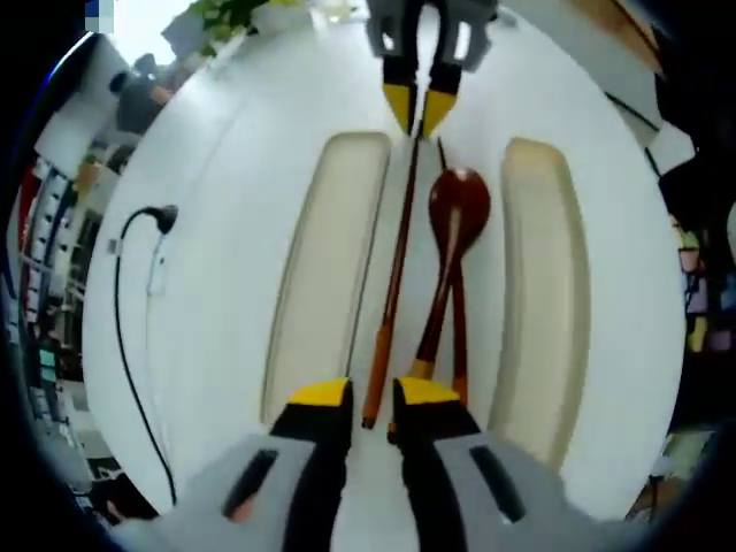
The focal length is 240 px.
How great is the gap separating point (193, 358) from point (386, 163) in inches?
8.88

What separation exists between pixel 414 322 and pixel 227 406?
0.155 metres

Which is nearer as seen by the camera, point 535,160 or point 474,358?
point 474,358

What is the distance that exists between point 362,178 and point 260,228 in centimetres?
8.7

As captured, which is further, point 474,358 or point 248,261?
point 248,261

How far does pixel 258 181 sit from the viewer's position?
18.7cm

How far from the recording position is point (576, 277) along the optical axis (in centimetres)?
11.8

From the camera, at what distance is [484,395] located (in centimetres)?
11.4

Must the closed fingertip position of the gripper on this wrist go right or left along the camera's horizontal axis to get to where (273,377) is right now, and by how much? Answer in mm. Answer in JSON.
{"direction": "left", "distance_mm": 65}

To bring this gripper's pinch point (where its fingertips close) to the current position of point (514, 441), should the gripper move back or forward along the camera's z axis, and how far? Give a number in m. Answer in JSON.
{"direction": "back", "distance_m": 0.024}

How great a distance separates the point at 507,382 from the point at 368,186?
0.510 feet

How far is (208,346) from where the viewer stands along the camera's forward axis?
0.504ft

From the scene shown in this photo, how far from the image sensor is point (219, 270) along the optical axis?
0.556ft

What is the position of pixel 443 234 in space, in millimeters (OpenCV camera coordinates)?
(39, -22, 132)

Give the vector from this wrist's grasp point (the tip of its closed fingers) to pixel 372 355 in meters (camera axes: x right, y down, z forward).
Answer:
(0.001, -0.003, 0.008)

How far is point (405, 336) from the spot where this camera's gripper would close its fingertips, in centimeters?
2.6

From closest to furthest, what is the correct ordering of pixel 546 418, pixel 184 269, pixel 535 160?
pixel 546 418
pixel 535 160
pixel 184 269

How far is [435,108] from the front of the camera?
0.136 metres

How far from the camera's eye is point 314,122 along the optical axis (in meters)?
0.196

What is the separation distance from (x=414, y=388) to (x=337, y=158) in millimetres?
169

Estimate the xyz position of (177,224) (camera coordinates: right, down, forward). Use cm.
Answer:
(-22.4, -5.4, 20.1)

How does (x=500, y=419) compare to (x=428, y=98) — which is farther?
(x=428, y=98)

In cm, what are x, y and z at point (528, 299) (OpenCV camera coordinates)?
(9.2, 1.6, 12.3)

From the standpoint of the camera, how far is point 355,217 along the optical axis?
0.515ft

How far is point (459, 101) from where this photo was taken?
0.572 feet

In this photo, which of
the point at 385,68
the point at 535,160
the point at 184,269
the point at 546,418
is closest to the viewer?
the point at 546,418

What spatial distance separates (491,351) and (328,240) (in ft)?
0.402
